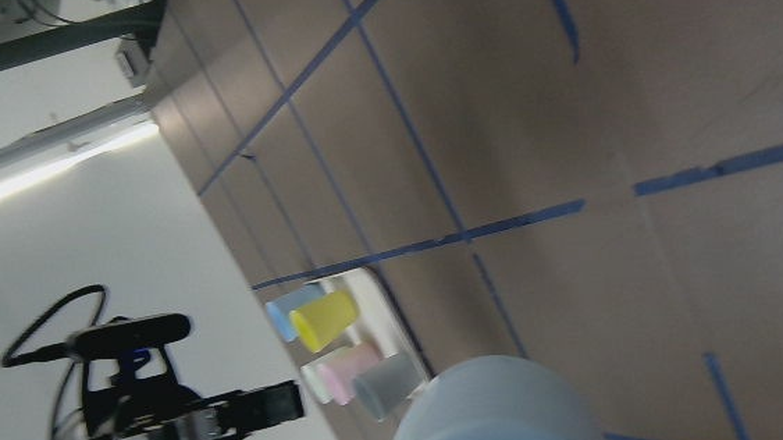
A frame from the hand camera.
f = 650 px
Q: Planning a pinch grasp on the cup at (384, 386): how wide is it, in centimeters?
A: approximately 6.3 centimeters
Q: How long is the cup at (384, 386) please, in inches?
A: approximately 3.7 inches
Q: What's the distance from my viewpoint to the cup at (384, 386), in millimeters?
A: approximately 900 millimeters
